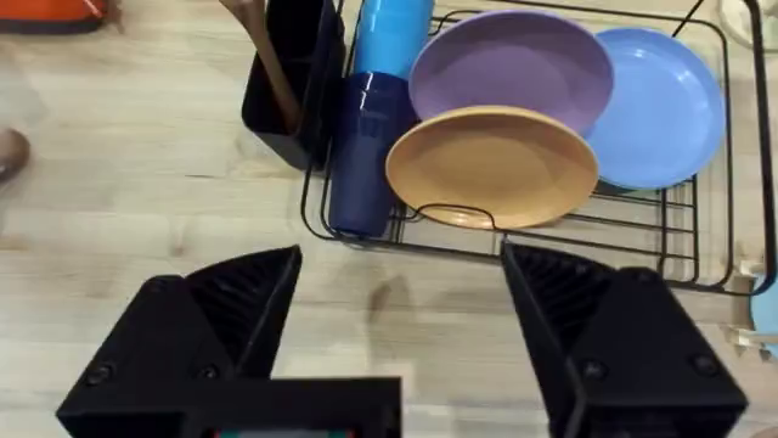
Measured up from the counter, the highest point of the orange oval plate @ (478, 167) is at one hundred sixty-one millimetres.
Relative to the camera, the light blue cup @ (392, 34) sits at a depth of four hundred twenty-four millimetres.
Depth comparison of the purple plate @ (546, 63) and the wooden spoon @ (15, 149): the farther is the wooden spoon.
